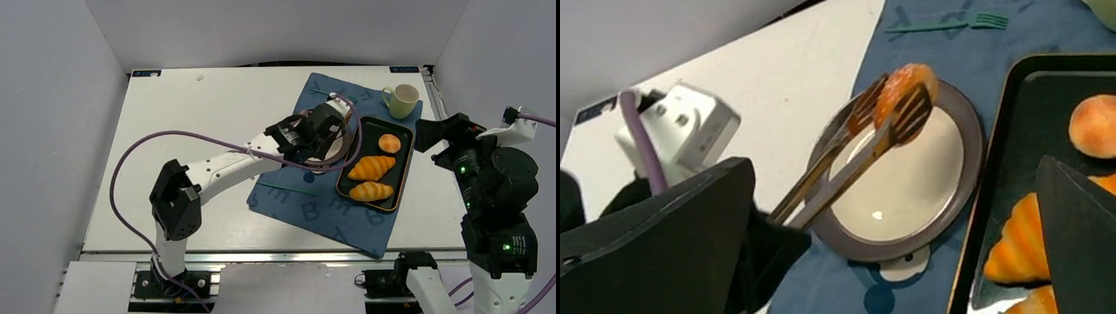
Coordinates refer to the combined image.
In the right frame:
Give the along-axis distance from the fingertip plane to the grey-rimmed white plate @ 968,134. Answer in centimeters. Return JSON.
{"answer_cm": 27.0}

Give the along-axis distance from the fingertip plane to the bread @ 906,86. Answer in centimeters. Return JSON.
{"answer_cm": 23.6}

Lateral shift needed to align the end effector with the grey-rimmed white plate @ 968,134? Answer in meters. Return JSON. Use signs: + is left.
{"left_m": -0.060}

